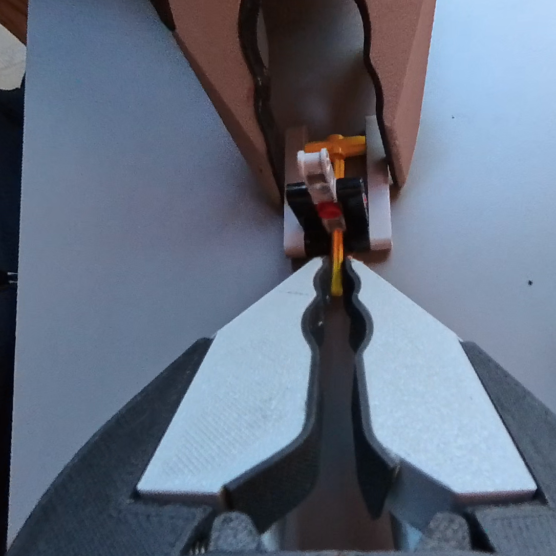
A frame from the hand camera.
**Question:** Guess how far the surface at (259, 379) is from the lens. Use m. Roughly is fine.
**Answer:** 0.09 m.

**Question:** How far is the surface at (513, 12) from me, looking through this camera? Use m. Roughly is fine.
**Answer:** 0.16 m.

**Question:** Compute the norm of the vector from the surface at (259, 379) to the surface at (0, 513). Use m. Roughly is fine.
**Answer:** 0.30 m.

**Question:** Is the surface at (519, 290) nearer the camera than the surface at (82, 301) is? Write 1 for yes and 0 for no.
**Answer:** 1

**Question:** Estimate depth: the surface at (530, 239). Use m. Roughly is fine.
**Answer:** 0.13 m.

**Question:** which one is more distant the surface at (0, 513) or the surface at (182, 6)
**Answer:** The surface at (0, 513).

